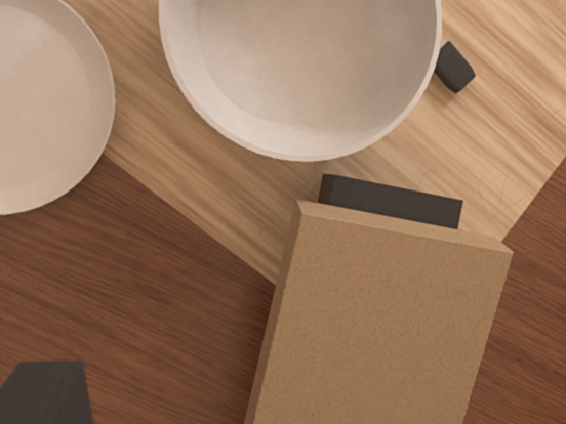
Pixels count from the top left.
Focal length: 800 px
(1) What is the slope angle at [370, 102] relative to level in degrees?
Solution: about 61 deg
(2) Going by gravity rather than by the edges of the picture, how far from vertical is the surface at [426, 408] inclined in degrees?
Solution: about 78 deg
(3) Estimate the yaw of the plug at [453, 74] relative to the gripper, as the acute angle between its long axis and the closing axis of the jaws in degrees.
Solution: about 50 deg
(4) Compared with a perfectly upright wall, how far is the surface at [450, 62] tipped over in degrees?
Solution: about 90 deg
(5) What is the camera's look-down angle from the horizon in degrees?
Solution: about 81 deg
